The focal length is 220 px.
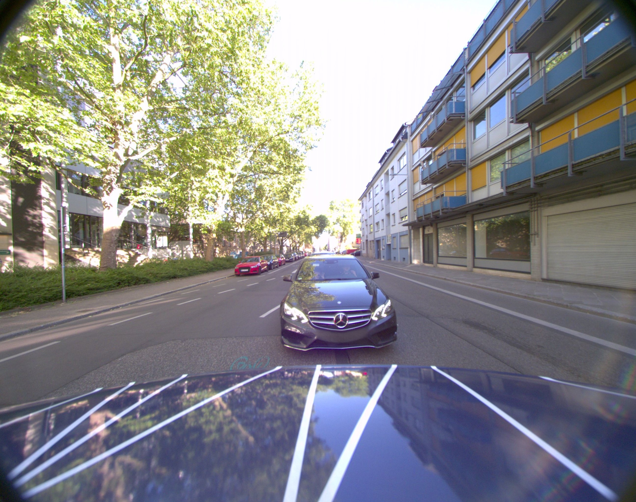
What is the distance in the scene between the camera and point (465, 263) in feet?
44.7

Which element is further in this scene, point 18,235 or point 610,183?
point 18,235

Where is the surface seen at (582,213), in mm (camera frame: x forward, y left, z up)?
(7456, -8803, 1343)

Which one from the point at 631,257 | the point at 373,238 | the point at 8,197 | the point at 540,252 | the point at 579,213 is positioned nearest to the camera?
the point at 631,257

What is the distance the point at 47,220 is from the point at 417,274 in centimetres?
2346

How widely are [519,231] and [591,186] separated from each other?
11.5m

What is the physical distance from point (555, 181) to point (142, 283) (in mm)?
16865

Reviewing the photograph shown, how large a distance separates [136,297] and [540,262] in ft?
53.3

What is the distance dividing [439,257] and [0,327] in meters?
20.4

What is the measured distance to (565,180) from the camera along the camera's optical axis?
669 centimetres

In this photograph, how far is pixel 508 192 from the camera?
8712mm

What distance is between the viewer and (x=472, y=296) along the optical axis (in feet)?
26.4

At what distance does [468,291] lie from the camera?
8825mm

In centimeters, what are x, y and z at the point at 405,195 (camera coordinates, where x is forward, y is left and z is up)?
(2250, -873, 581)

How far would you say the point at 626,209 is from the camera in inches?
252

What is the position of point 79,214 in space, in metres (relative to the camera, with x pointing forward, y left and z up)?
(20.01, 21.52, 3.47)

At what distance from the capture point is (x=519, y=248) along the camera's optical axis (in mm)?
16695

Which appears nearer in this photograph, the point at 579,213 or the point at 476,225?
the point at 579,213

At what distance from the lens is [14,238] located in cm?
1220

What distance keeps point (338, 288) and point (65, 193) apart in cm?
2177

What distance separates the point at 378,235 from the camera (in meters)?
34.2

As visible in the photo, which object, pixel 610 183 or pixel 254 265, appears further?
pixel 254 265

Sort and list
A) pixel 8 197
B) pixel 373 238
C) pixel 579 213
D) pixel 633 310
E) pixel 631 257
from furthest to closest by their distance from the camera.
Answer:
1. pixel 373 238
2. pixel 8 197
3. pixel 579 213
4. pixel 631 257
5. pixel 633 310
